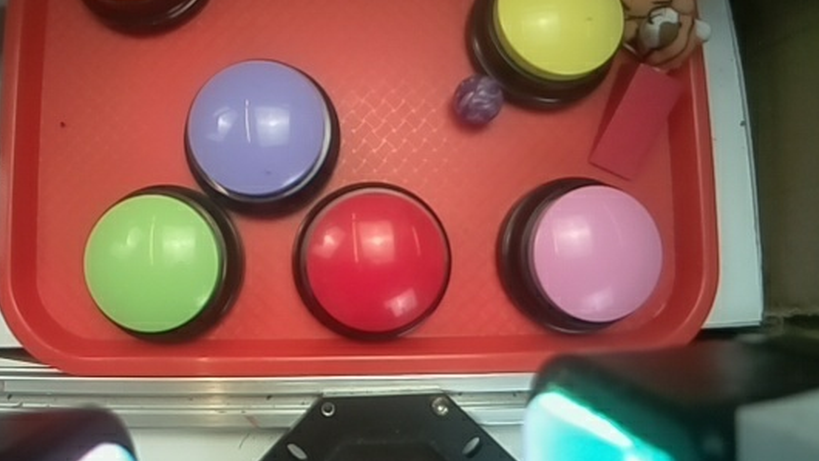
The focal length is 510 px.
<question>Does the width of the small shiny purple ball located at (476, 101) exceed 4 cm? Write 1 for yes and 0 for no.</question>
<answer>0</answer>
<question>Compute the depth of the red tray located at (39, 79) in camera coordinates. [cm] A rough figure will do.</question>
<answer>29 cm</answer>
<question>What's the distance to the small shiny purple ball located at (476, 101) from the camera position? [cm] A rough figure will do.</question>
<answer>27 cm</answer>
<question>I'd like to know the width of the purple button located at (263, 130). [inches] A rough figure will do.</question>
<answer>3 in</answer>
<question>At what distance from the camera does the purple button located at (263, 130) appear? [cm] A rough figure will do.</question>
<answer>26 cm</answer>
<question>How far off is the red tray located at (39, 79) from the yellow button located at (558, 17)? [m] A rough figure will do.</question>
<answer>0.30 m</answer>
